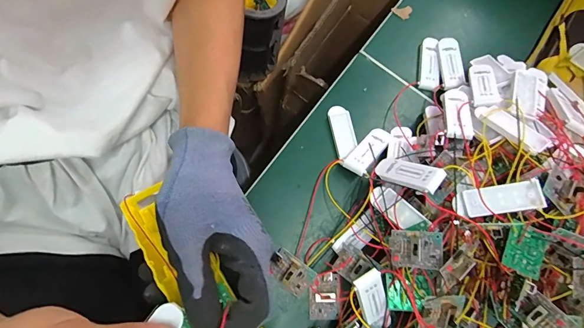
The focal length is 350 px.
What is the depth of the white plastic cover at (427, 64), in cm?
36.8
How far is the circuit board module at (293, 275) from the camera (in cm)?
29.0
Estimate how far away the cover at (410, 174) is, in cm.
27.8
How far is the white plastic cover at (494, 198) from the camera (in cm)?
25.2
